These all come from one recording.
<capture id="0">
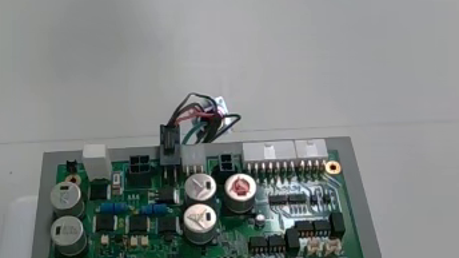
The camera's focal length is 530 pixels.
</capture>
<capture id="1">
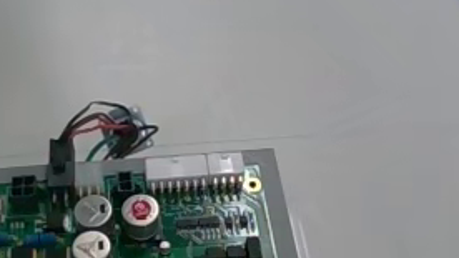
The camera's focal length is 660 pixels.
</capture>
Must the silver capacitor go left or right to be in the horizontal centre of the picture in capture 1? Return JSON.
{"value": "right"}
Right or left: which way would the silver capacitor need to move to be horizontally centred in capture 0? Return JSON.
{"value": "right"}
